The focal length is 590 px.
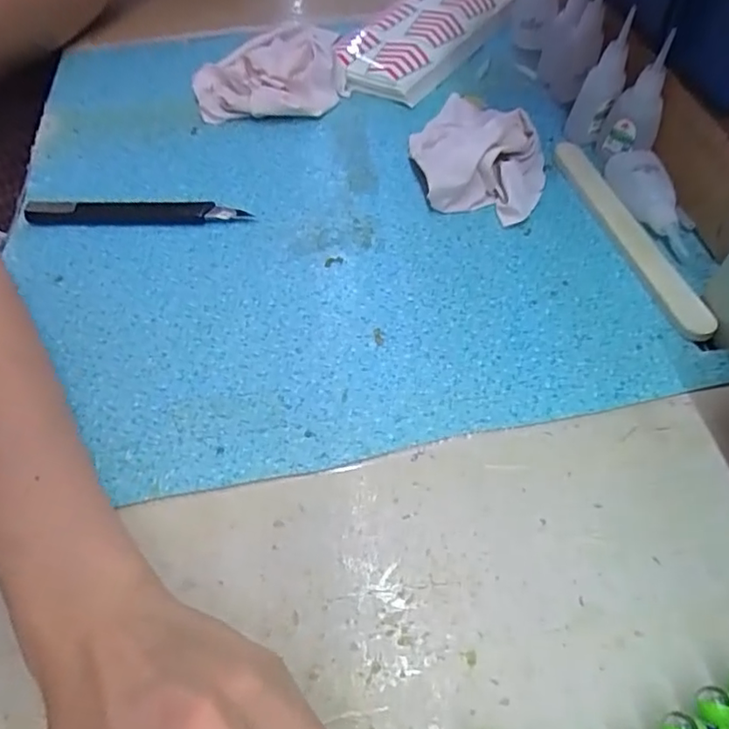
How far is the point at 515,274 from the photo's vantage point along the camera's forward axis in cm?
35.2

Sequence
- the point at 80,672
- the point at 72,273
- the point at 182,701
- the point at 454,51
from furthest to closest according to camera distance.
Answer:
the point at 454,51, the point at 72,273, the point at 80,672, the point at 182,701

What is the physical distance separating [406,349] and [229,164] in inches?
8.03

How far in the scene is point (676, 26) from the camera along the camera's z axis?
33.4 centimetres

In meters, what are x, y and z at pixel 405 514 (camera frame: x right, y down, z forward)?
(0.019, 0.070, 0.272)

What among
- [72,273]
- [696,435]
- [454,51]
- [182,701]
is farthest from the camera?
[454,51]

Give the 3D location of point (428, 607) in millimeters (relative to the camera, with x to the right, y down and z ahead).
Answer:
(27, 103, 249)

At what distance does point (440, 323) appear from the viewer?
0.334 m

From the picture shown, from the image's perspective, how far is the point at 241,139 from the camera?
0.437 metres

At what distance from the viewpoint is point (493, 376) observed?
312 mm

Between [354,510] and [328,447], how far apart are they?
0.035 m

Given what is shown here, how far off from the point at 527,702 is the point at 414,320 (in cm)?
19.4

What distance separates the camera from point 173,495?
280 mm

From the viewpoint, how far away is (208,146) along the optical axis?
0.436 m

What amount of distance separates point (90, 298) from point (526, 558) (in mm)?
281

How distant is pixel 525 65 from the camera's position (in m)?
0.467

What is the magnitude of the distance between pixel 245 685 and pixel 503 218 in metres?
0.300

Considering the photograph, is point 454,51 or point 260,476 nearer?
point 260,476

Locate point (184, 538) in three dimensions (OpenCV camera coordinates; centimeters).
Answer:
(-8.2, 7.9, 26.9)

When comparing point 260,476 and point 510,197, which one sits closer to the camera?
point 260,476

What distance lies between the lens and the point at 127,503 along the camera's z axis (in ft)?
0.908

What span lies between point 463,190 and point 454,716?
0.292 m

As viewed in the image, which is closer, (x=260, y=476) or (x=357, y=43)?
(x=260, y=476)
